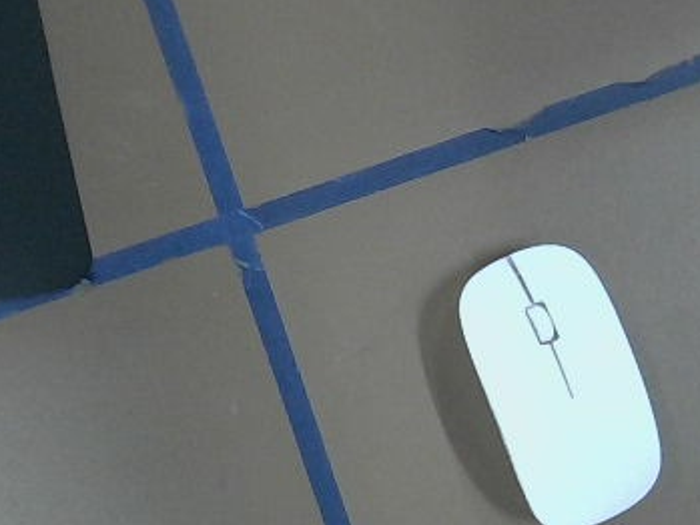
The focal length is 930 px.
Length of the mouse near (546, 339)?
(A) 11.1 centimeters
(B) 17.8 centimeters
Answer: (A)
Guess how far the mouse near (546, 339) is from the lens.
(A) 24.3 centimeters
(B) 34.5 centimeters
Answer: (B)
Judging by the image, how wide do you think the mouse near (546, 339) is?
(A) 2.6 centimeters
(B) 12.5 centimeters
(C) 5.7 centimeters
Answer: (C)
